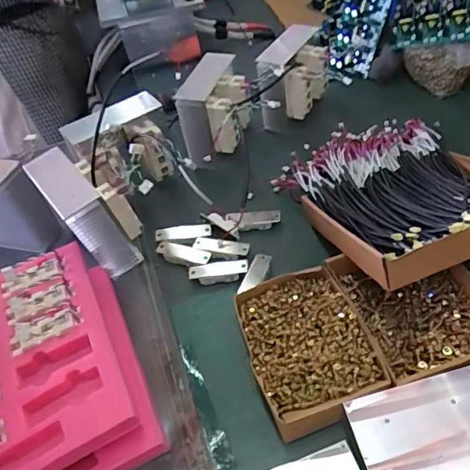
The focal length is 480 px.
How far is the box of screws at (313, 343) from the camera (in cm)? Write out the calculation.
Endpoints: (277, 277), (340, 420)
Physical size ≈ 20.6 cm
Apparent size = sqrt((340 - 277)^2 + (420 - 277)^2) = 156 px
Depth = focal length * physical size / apparent size = 480 * 20.6 / 156 = 63.4 cm
